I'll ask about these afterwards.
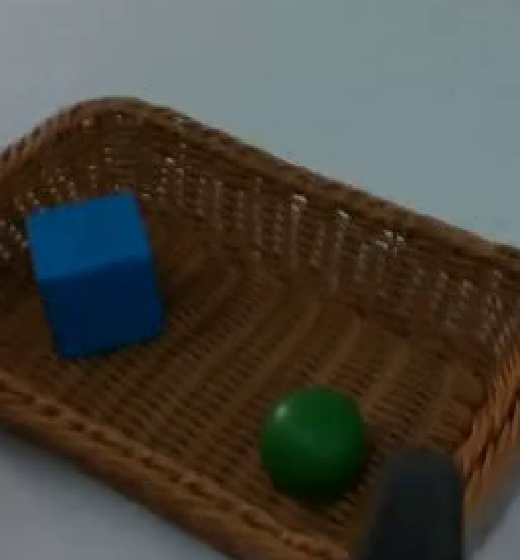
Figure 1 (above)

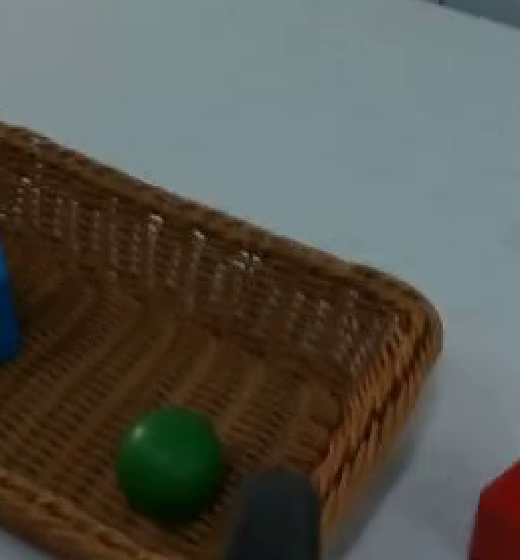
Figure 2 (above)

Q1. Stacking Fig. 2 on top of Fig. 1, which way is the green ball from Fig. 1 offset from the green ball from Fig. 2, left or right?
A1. Right

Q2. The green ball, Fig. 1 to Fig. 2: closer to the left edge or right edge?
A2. Left edge

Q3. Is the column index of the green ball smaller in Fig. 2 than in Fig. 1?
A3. Yes

